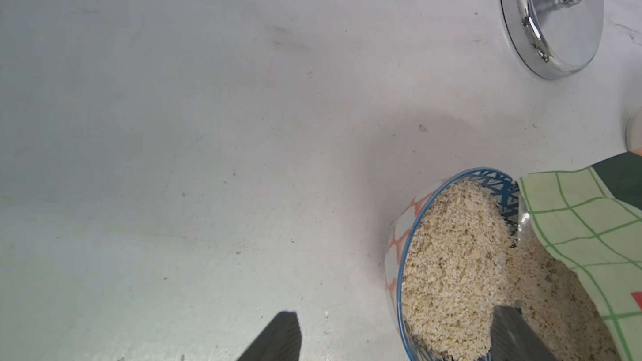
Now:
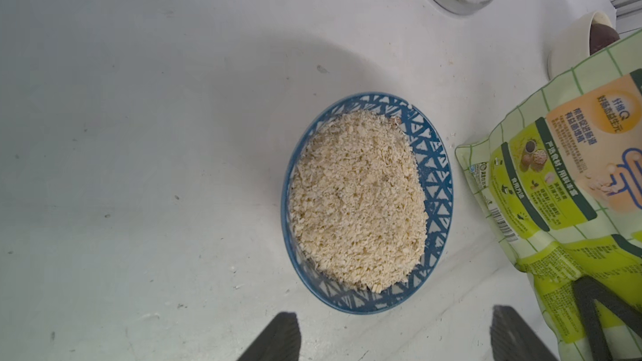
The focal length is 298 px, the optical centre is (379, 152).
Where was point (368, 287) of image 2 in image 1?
[453, 359]
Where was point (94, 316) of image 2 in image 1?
[215, 345]
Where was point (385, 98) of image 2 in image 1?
[493, 173]
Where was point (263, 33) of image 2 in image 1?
[379, 92]
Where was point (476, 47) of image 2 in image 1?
[559, 111]
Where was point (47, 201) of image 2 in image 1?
[198, 235]
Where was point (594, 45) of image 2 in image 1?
out of view
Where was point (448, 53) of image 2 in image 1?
[533, 117]
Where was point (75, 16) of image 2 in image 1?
[242, 75]
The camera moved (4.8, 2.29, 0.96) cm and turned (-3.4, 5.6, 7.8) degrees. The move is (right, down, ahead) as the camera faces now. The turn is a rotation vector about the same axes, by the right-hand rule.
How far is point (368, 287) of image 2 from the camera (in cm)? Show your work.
In image 1: (453, 359)
Lens distortion: small, but non-square pixels can throw off triangulation
Estimated depth ≈ 18.0 cm
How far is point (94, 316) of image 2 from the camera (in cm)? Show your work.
In image 1: (215, 345)
Lens distortion: small, but non-square pixels can throw off triangulation
Estimated depth ≈ 13.9 cm
